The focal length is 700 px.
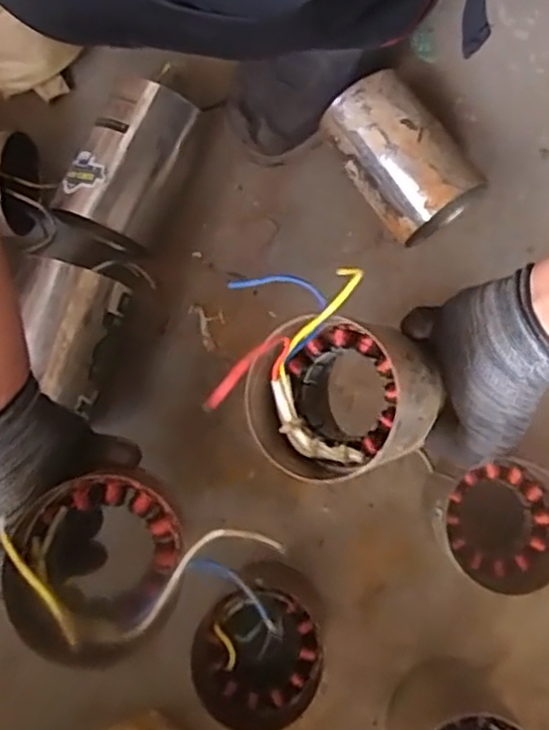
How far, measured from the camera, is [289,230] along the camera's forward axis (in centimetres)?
64.0

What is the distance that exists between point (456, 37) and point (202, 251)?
333 mm

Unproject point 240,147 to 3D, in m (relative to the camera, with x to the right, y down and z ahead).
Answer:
(-0.030, -0.209, 0.636)

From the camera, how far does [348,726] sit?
59.7 cm

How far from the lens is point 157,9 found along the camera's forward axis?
10.82 inches

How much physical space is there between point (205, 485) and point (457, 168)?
0.337 metres

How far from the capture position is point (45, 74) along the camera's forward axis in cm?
64.3

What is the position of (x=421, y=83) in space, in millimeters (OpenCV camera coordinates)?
(143, -275, 633)

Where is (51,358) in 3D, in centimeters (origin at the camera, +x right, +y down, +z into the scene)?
(-17.1, -1.3, 56.6)

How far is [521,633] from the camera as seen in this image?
1.960ft

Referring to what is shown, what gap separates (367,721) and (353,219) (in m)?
0.413

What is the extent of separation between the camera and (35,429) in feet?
1.500

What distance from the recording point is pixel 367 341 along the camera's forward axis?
1.387ft

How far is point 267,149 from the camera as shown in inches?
24.54

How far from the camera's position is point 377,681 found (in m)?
0.601
